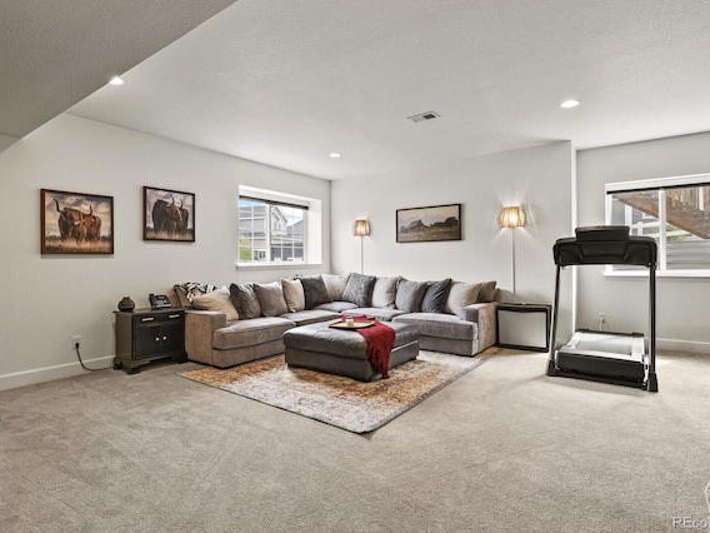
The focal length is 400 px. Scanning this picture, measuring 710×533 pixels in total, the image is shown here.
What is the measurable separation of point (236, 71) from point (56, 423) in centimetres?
296

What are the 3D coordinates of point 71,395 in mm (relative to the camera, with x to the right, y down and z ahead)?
(-2455, 1122, 3484)

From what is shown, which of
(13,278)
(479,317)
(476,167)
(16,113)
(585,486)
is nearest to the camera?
(585,486)

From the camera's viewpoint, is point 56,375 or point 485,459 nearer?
point 485,459

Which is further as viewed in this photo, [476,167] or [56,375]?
[476,167]

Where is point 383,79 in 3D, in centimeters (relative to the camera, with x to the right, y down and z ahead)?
(24, -158, 340)

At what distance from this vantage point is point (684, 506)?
1900mm

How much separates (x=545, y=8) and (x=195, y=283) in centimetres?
463

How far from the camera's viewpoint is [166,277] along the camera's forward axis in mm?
4966

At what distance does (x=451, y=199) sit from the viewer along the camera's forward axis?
20.6 ft

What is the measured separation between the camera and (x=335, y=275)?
712 cm

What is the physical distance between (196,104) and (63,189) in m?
1.66

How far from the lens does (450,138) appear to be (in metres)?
5.11

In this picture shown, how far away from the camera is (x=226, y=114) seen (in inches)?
164

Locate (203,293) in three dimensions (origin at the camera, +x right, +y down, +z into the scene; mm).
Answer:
(-1915, 339, 5073)

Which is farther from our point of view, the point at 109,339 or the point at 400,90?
the point at 109,339

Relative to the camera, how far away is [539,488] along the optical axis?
6.76 feet

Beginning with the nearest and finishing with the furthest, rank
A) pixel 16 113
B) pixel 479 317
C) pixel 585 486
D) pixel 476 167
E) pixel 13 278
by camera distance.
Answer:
1. pixel 585 486
2. pixel 16 113
3. pixel 13 278
4. pixel 479 317
5. pixel 476 167

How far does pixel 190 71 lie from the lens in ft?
10.5

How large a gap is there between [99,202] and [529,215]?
535 centimetres

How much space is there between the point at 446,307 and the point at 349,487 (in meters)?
3.89

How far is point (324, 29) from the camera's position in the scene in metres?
2.64

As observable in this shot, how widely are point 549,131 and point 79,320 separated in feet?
18.8
